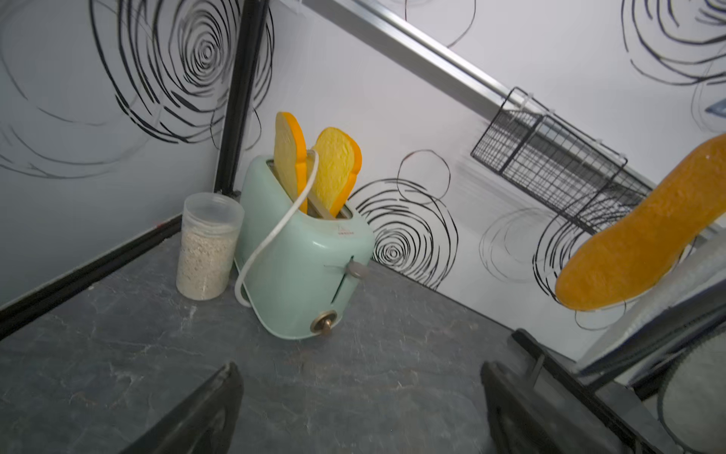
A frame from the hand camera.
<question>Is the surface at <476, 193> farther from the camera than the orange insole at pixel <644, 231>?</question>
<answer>yes</answer>
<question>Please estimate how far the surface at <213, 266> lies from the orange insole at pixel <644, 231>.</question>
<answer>20.0 inches</answer>
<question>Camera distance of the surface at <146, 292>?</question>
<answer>12.6 inches</answer>
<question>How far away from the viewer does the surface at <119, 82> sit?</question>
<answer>12.1 inches</answer>
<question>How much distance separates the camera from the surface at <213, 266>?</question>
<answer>12.8 inches</answer>
